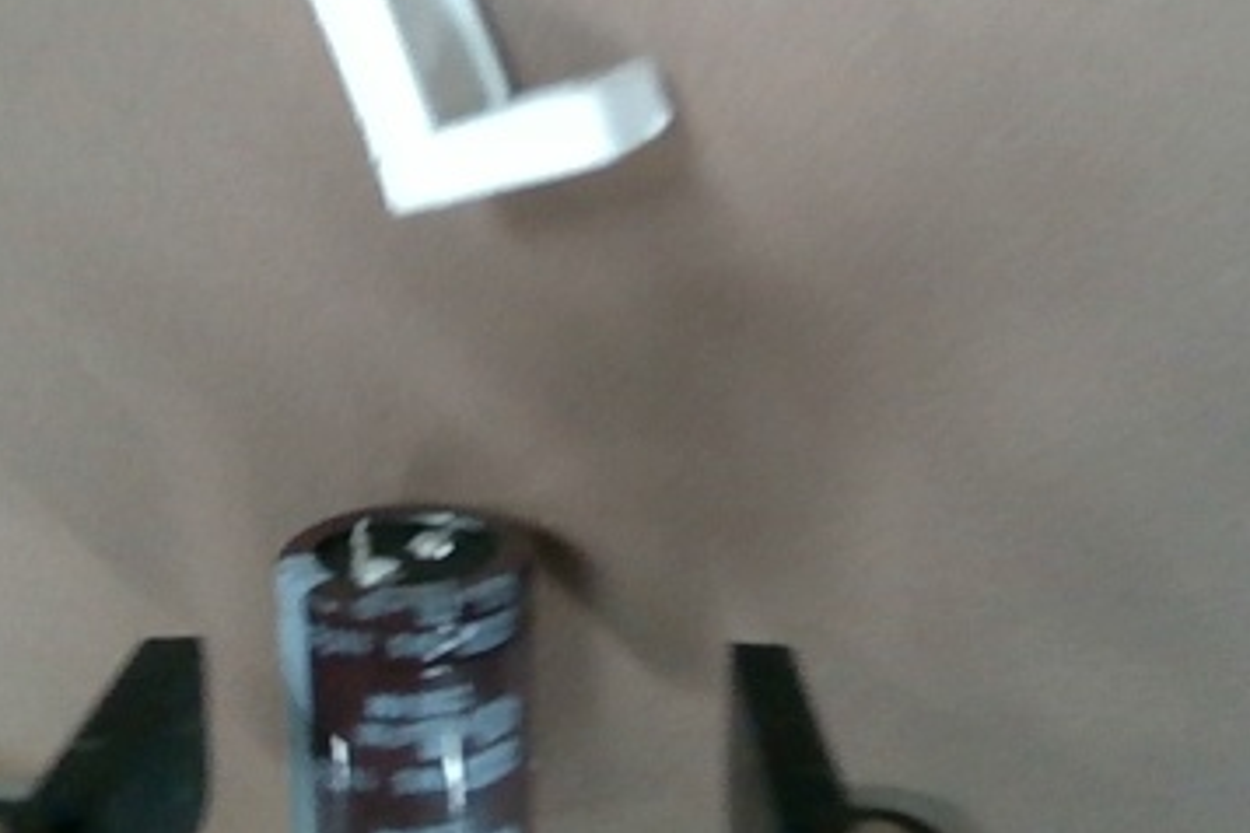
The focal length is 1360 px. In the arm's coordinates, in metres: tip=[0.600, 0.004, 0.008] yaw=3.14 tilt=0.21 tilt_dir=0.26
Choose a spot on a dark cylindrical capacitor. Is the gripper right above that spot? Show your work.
Dark cylindrical capacitor: pixel (407, 593)
Where the gripper would land: (461, 751)
Error right in the picture: about -0.003 m
Error up in the picture: about 0.024 m
Picture right, in the arm's axes = (cos(yaw), sin(yaw)) = (cos(3.14), sin(3.14)) = (-1.000, 0.002)
Picture up, in the arm's axes = (-sin(yaw), cos(yaw)) = (-0.002, -1.000)
Move = error right * picture right + error up * picture up = -0.003 * (-1.000, 0.002) + 0.024 * (-0.002, -1.000) = (0.003, -0.024) m
New position = tip + move = (0.600, 0.004) + (0.003, -0.024) = (0.603, -0.020) m
Length of the move = sqrt(0.003^2 + (-0.024)^2) = 0.024 m
Lined up (within 0.02 m)? 0.024 >= 0.02, so no
